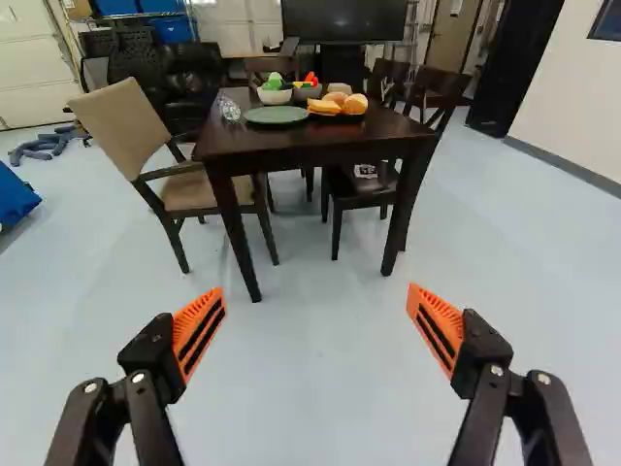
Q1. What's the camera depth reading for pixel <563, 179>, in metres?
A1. Roughly 2.1 m.

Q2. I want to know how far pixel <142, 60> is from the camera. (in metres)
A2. Roughly 2.9 m.

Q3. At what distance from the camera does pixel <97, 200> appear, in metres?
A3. Roughly 1.7 m.

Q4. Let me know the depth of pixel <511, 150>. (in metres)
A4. Roughly 2.7 m.

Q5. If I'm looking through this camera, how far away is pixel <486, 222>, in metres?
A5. Roughly 1.6 m.

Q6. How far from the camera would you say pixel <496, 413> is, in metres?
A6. Roughly 0.1 m.

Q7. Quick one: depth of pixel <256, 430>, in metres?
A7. Roughly 0.7 m.

